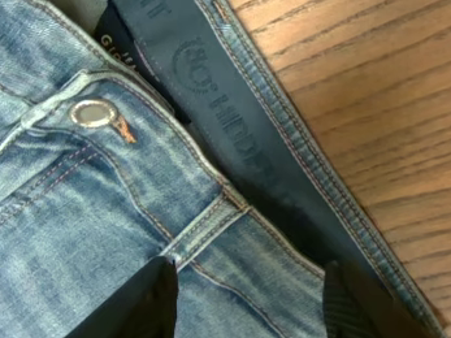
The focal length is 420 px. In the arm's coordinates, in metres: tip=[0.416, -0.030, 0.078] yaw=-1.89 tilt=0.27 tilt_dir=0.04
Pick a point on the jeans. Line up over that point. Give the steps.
Jeans: pixel (31, 178)
Where the gripper would land: (269, 173)
Error right in the image ≈ -0.098 m
Error up in the image ≈ -0.002 m
Image right, in the arm's axes = (cos(yaw), sin(yaw)) = (cos(-1.89), sin(-1.89)) = (-0.314, -0.949)
Image up, in the arm's axes = (-sin(yaw), cos(yaw)) = (0.949, -0.314)
Move = error right × image right + error up × image up = -0.098 × (-0.314, -0.949) + (-0.002) × (0.949, -0.314) = (0.029, 0.094) m
Target = tip + move = (0.416, -0.030) + (0.029, 0.094) = (0.445, 0.064) m
Distance to move = √(0.029² + 0.094²) = 0.098 m
Lined up to begin with (within 0.02 m)? 0.098 ≥ 0.02, so no
